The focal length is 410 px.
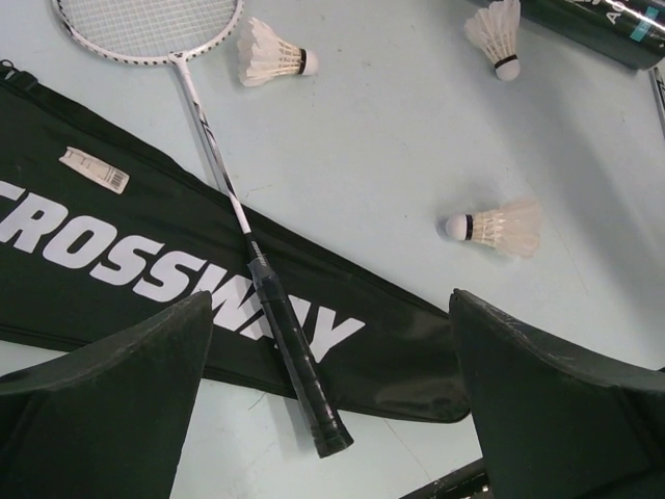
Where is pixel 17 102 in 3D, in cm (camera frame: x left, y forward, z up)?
(29.7, 37.5, 14.0)

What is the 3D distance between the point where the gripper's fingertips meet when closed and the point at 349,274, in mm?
235

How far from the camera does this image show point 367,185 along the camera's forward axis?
42.6 cm

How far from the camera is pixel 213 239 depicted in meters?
0.38

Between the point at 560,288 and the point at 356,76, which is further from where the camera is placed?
the point at 356,76

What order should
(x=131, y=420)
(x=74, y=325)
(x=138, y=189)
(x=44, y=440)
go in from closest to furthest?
(x=44, y=440) → (x=131, y=420) → (x=74, y=325) → (x=138, y=189)

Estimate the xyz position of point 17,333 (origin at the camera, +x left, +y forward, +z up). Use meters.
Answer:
(0.262, 0.331, -0.066)

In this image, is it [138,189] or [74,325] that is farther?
[138,189]

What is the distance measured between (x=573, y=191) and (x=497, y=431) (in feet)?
1.44

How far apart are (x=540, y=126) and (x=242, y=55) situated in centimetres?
35.3

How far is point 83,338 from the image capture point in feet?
1.10

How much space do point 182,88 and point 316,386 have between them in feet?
1.09

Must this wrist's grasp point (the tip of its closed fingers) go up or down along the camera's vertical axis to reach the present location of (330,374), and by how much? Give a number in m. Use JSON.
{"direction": "down", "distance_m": 0.089}

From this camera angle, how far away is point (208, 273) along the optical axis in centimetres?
37.0

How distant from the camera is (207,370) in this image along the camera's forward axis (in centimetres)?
34.3

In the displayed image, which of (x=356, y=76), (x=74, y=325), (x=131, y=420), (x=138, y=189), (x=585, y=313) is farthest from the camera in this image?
(x=356, y=76)

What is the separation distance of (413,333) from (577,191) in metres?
0.27

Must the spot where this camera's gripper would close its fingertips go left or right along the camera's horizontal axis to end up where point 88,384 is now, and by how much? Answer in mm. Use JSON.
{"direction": "left", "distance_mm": 44}

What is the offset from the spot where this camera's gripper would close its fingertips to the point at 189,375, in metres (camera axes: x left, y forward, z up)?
(0.044, -0.024, -0.021)

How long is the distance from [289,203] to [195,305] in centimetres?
28.5

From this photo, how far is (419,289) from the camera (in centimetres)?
40.1

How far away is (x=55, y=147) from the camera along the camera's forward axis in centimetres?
37.1

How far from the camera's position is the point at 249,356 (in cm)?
35.2

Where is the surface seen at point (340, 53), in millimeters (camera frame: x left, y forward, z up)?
(-5, 473, 233)

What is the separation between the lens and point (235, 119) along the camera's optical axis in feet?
1.40

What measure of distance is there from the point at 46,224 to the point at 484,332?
0.39 m

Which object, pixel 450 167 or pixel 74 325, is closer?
pixel 74 325
